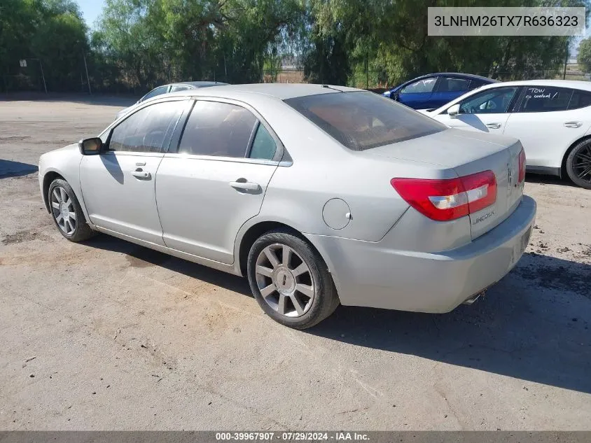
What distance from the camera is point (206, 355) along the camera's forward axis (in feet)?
11.0

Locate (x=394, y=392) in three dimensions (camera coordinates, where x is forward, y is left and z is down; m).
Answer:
(2.93, -0.57, 0.98)

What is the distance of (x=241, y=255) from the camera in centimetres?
382

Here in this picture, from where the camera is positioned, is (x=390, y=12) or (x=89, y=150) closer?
(x=89, y=150)

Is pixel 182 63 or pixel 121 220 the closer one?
pixel 121 220

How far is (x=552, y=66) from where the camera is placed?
24.3 meters

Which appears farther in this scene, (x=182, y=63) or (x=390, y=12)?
(x=182, y=63)

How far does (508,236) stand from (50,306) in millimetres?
3471

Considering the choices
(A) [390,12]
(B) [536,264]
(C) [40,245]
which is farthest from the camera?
(A) [390,12]

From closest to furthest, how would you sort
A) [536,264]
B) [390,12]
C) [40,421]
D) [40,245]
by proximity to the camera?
1. [40,421]
2. [536,264]
3. [40,245]
4. [390,12]

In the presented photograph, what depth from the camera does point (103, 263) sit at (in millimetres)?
4974

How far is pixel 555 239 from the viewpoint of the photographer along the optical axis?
5.24 meters

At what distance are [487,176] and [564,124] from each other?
4902 millimetres

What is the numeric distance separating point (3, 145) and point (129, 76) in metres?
23.6

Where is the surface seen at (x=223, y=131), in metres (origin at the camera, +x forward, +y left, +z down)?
(3.89, 0.55, -0.69)

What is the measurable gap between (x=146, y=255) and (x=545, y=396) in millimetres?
3794

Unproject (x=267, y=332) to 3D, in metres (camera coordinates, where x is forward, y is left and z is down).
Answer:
(3.62, 0.20, 0.79)

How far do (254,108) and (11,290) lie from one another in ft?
8.76

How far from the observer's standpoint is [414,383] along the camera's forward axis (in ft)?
9.89

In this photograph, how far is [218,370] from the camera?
10.5ft

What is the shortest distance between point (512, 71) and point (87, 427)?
84.9 ft

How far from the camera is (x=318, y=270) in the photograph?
130 inches

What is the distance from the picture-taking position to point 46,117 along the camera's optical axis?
2173cm
